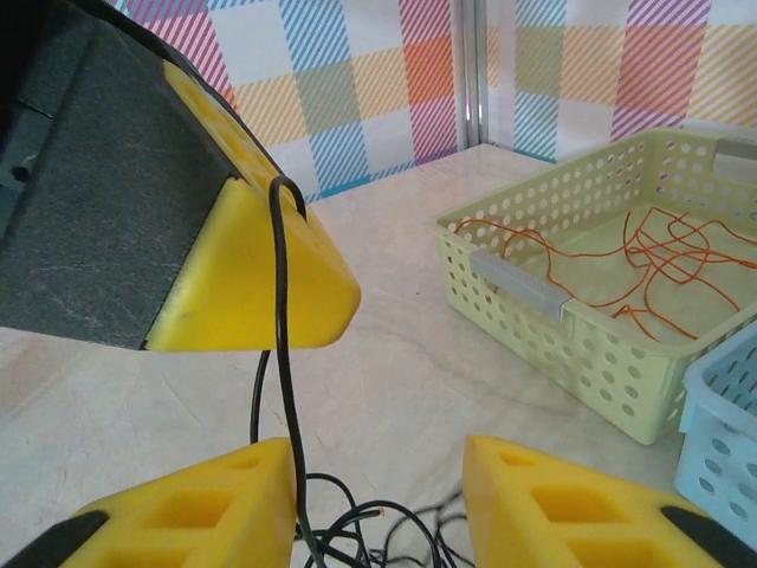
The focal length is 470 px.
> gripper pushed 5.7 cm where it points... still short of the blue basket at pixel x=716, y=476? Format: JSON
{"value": true}
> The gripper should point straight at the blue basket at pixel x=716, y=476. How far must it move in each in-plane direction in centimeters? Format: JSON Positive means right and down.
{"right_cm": 15.7, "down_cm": 10.1}
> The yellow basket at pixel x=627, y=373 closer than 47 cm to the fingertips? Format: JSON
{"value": true}
